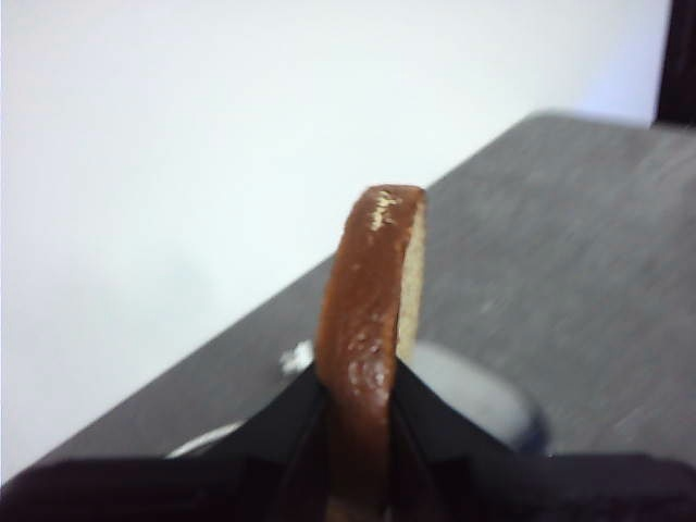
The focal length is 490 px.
In this image, which is closer: the bread at <371, 314> or the surface at <538, 71>? Tell me briefly.
The bread at <371, 314> is nearer the lens.
How far does the bread at <371, 314> sit from the surface at <538, 71>? Tell me briefly.
Close to 112.3 cm.
When you look at this picture and think about how far things are from the camera, which would you say is nearer, the surface at <88, 455> or the surface at <524, 136>? Tell me briefly.
The surface at <88, 455> is in front.
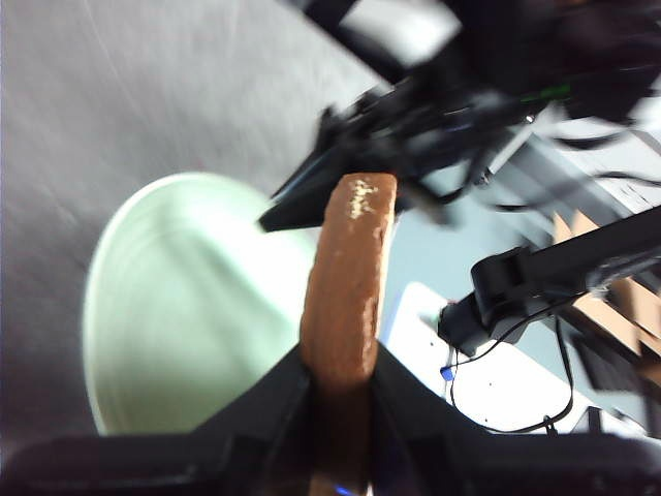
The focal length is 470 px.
In this image, which is closer: the bread at <351, 278> or the surface at <510, 103>? Tell me briefly.
The bread at <351, 278> is nearer the lens.
How far does the surface at <61, 468> sit from the surface at <510, 103>? Tell me briefly.
Close to 28.6 cm.
When you look at this picture and think about how far things are from the camera, which would you say is nearer, the surface at <280, 467> or the surface at <97, 136>? Tell me briefly.
The surface at <280, 467> is in front.
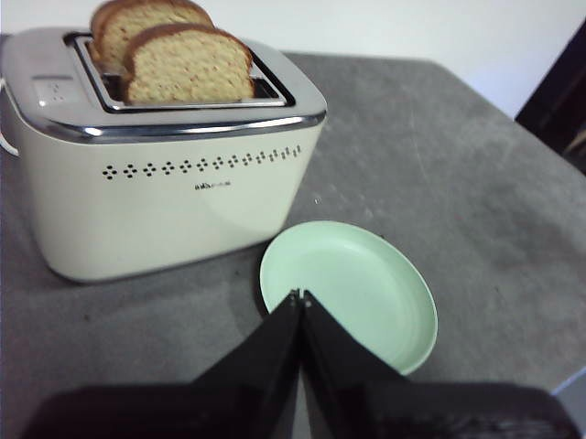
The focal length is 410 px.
In this image, which is closer: the tabletop at <458, 164> or the toaster at <164, 197>? Tell me briefly.
The toaster is nearer the lens.
How far does the toaster at <164, 197> sit from the tabletop at <458, 164>? Tell me briefly.
Close to 61.1 cm.
When you look at this picture and think about how far things are from the camera, which would you say is nearer, the surface at <426, 361> or the surface at <250, 168>? Tell me briefly.
The surface at <250, 168> is in front.
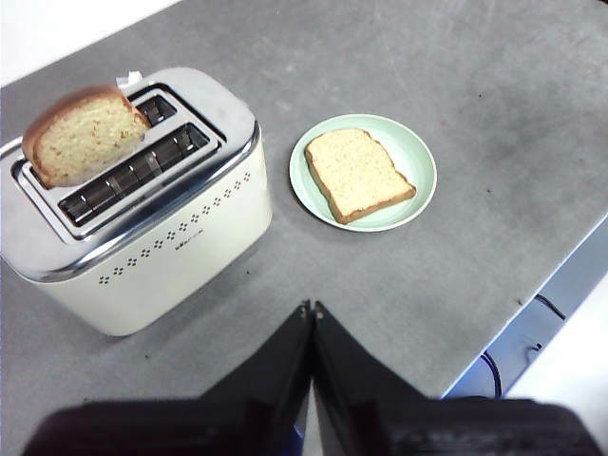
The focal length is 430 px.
In this image, which is closer: the cream toaster at <161, 237> or the bread at <358, 171>? Tell me briefly.
The cream toaster is nearer the lens.
How far does the sage-green plate at <414, 151> sit from the bread at <358, 171>? Tell me briefly.
Close to 10.3 cm.
When you look at this picture and think about how far things are from the camera, which would you say is nearer, the surface at <163, 235> or the sage-green plate at <414, 151>? Tell me briefly.
The surface at <163, 235> is in front.
